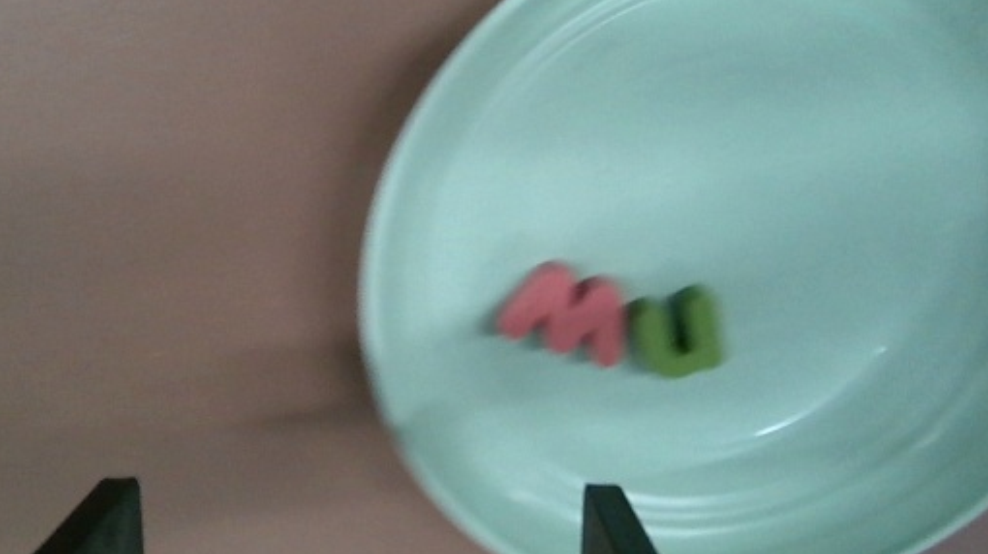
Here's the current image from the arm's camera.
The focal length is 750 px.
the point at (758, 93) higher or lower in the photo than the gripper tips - higher
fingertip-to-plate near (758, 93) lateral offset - 100 millimeters to the right
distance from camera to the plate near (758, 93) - 194 millimeters
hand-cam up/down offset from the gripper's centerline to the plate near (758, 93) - 90 millimeters up
